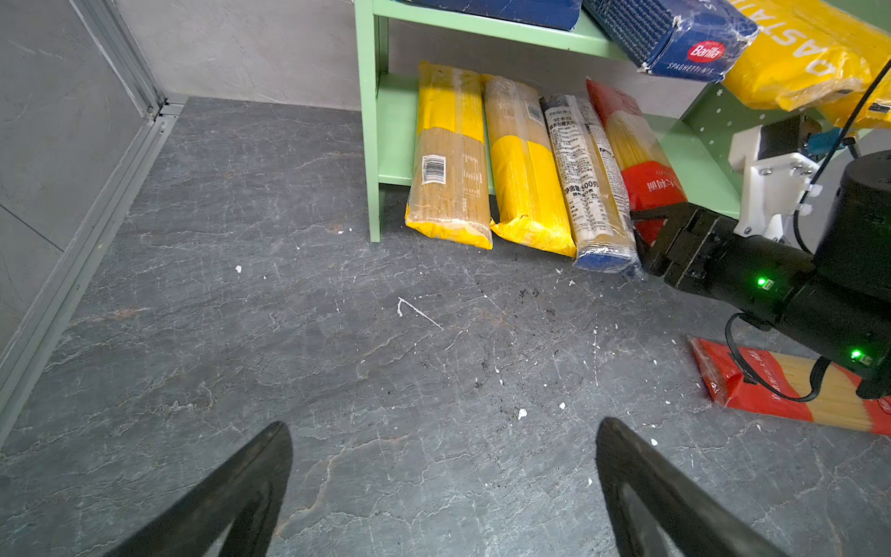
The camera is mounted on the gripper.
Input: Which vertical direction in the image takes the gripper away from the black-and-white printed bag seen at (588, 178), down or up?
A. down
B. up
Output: A.
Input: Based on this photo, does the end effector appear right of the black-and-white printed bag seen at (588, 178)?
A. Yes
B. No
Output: B.
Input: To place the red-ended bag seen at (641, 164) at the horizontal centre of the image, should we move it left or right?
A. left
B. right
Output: A.
